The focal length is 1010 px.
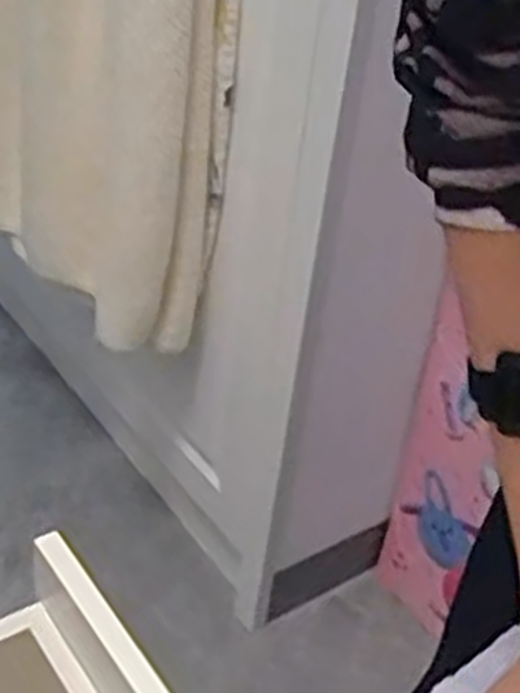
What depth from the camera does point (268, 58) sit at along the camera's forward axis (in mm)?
896

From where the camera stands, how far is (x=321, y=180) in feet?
2.861

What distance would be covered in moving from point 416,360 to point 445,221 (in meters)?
0.685

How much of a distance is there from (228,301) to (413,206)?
218 mm

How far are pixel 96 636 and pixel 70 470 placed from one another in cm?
50.2

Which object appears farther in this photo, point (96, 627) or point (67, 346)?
point (67, 346)

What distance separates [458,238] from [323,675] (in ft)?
2.576

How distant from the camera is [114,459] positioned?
4.237 feet

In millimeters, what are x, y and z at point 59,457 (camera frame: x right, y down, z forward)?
(-263, 144, 1324)

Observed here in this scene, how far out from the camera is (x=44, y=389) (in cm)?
147.0

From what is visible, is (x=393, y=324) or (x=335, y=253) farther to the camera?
(x=393, y=324)

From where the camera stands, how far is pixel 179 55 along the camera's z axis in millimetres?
876

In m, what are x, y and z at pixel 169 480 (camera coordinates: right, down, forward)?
(-0.112, 0.164, 1.250)

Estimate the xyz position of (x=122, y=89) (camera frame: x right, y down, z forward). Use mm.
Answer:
(-128, -239, 920)

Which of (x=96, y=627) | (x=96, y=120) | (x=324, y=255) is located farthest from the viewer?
(x=96, y=120)

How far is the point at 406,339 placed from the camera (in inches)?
42.45

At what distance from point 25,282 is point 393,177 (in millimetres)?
551

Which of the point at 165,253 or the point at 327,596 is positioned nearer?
the point at 165,253

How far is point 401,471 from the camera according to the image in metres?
1.195

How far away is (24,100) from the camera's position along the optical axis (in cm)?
107.0

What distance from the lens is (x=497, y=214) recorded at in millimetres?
416

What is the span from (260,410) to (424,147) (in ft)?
2.124

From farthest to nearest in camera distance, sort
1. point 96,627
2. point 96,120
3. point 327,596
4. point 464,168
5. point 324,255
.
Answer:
point 327,596
point 96,120
point 324,255
point 96,627
point 464,168
